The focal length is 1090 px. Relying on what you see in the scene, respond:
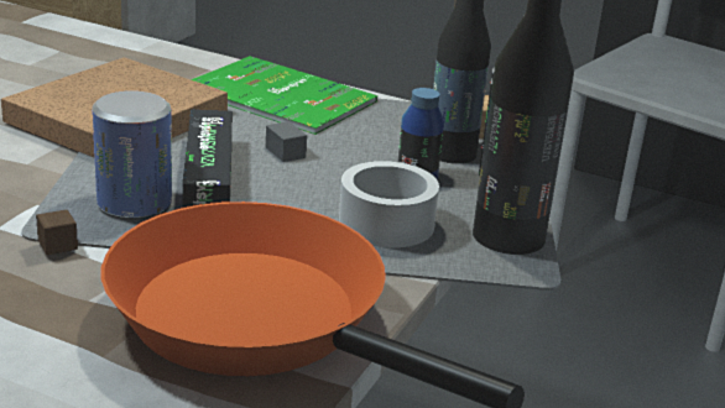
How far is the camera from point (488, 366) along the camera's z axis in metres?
2.002

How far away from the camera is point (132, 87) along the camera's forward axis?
1319 mm

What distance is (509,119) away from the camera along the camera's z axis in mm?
1021

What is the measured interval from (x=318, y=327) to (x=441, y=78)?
402 mm

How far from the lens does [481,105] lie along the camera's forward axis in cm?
124.6

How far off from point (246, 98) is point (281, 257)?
0.385 metres

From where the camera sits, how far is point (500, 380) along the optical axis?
770 millimetres

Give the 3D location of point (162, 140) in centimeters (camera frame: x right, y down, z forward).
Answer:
(-19.4, -6.2, 106.8)

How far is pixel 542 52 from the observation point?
99.4 centimetres

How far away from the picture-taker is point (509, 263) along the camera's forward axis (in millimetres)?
1064

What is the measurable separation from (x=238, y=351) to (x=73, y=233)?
26.5cm

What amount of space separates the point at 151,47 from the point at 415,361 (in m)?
0.867

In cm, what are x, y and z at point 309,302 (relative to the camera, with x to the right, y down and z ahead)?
(-4.7, 8.8, 97.1)

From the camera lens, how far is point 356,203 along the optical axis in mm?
1068

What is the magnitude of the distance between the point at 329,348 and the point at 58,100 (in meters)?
0.546

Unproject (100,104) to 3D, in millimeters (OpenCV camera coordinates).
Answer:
(-251, -96, 1062)

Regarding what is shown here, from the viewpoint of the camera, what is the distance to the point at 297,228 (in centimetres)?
103.6
